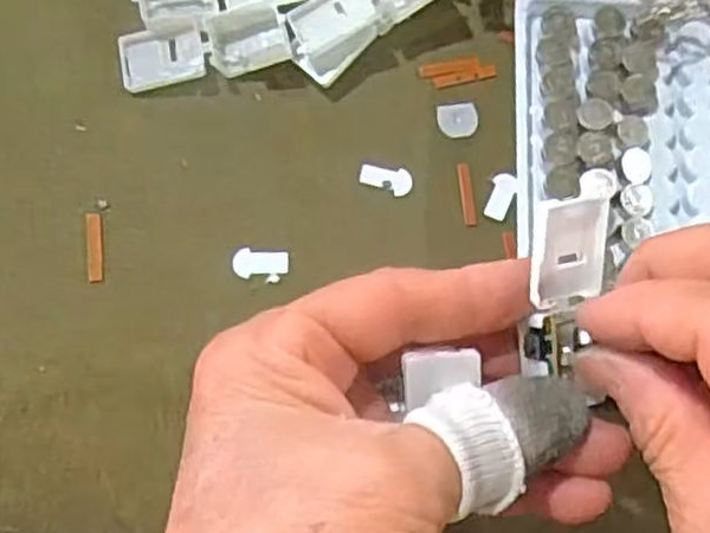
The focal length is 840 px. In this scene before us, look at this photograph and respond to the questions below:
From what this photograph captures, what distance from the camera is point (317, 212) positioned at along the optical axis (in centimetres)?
27.2

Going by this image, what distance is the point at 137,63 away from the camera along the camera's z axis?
0.28 meters

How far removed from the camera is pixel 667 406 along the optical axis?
0.18 metres

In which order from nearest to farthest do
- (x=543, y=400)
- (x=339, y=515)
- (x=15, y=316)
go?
(x=339, y=515), (x=543, y=400), (x=15, y=316)

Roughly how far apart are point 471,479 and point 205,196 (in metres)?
0.14

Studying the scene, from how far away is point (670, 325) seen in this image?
0.17 m

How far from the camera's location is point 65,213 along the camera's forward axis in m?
0.27

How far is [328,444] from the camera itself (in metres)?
0.17

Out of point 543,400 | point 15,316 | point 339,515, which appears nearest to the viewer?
point 339,515

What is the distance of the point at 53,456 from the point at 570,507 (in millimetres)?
149

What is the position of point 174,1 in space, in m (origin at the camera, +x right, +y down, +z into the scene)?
(-0.060, -0.089, 0.284)

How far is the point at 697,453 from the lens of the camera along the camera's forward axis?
177mm

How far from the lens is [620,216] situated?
25.7cm

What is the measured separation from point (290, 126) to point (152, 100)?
46 millimetres

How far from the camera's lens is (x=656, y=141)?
0.27m

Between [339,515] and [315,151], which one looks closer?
[339,515]

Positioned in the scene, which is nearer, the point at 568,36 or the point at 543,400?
the point at 543,400

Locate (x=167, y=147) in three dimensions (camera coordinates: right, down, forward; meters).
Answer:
(-0.061, -0.039, 0.274)

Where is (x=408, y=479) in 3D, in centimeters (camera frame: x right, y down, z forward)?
(1.1, 4.3, 16.8)

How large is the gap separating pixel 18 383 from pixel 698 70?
0.24 metres

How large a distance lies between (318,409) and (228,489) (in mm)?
26

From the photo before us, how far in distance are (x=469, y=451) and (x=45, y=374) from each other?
141mm

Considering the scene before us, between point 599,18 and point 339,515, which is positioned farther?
point 599,18
